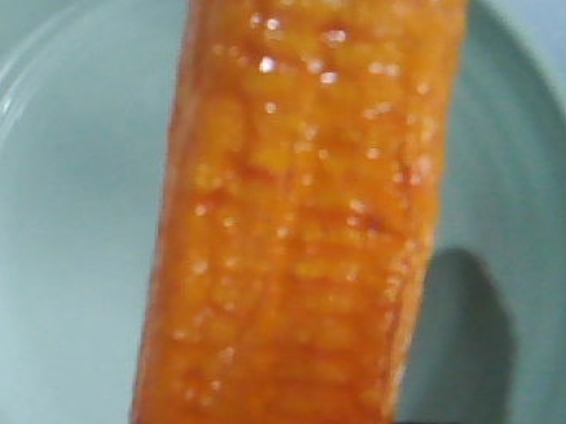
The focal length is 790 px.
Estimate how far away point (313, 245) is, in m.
0.092
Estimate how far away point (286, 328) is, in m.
0.093
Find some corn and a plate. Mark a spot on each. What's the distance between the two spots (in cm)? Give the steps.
Corn: pixel (328, 24), depth ~ 9.1 cm
Plate: pixel (20, 186), depth ~ 23.8 cm
Gap across the image ~ 7.3 cm
Depth gap = 23.8 - 9.1 = 14.7 cm
Straight-line distance = sqrt(gap across the image**2 + depth gap**2) = sqrt(7.3**2 + 14.7**2) = 16.4 cm
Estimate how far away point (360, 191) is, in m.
0.092
